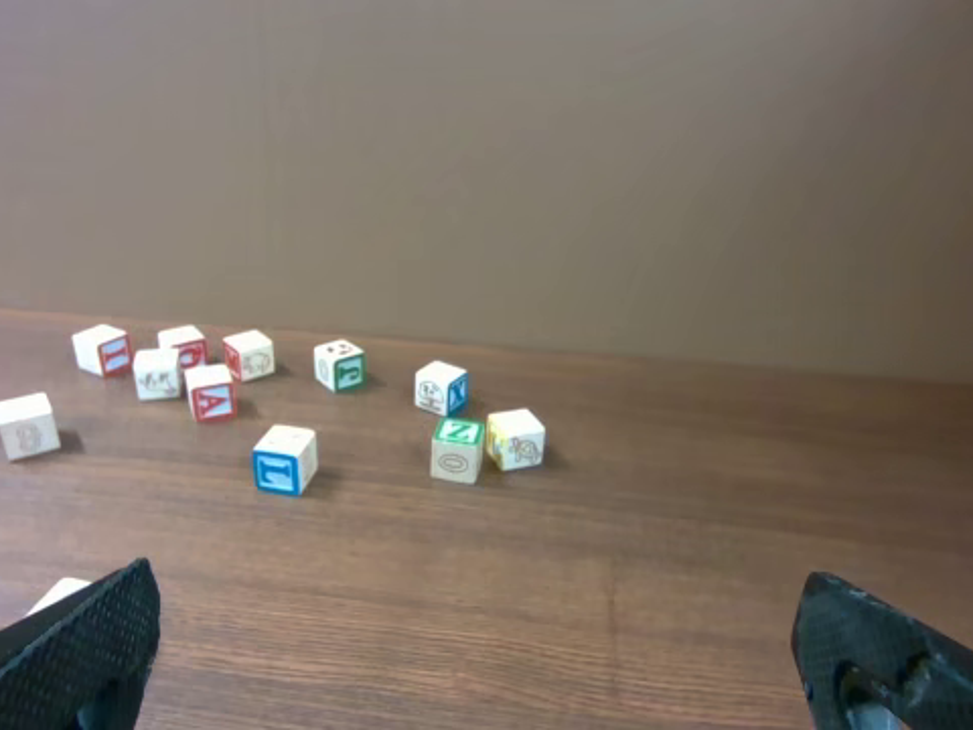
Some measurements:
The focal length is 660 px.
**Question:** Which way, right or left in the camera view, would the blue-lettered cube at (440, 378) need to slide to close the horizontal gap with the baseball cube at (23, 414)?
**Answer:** Left

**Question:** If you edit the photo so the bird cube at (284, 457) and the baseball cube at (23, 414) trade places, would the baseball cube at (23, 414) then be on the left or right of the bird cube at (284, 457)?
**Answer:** Right

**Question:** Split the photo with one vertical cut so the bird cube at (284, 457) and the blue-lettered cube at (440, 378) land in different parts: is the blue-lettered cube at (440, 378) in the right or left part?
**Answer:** Right

